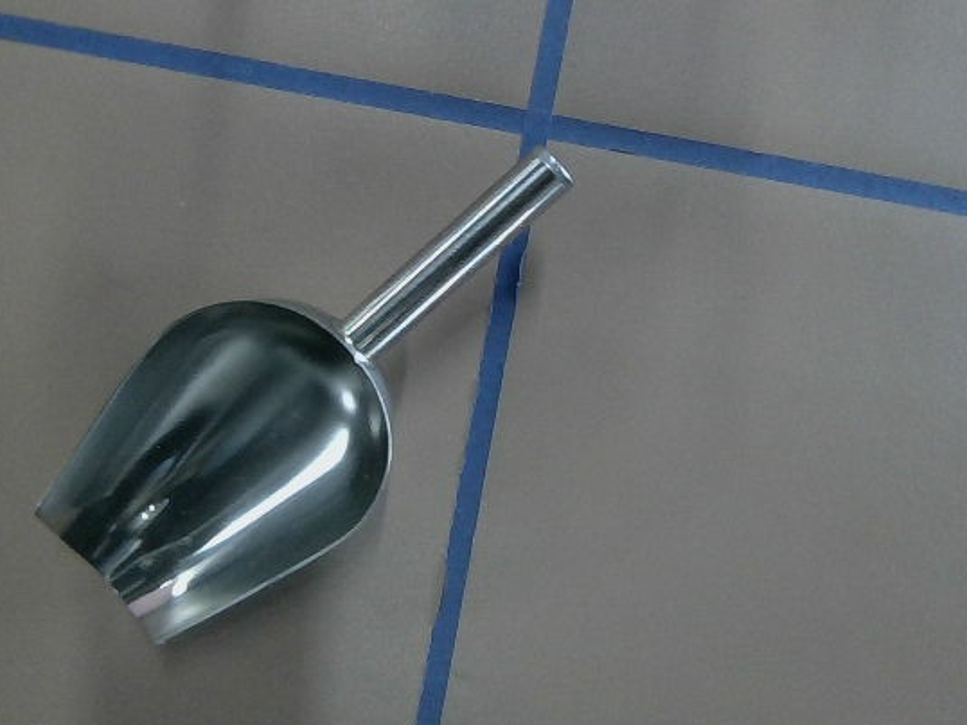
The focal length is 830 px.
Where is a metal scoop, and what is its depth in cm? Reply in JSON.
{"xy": [227, 457], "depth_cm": 30.4}
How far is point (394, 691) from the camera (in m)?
0.335
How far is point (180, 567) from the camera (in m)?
0.310
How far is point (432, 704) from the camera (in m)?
0.336
